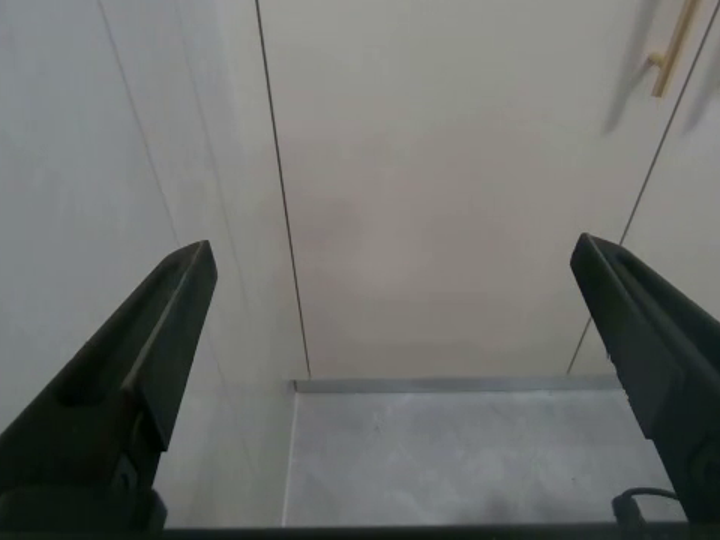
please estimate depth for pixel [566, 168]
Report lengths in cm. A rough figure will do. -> roughly 52 cm
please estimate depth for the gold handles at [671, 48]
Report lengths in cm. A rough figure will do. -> roughly 43 cm
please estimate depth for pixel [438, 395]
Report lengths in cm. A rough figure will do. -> roughly 84 cm
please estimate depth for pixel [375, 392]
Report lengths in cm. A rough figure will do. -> roughly 84 cm
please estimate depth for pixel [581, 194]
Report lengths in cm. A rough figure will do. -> roughly 54 cm
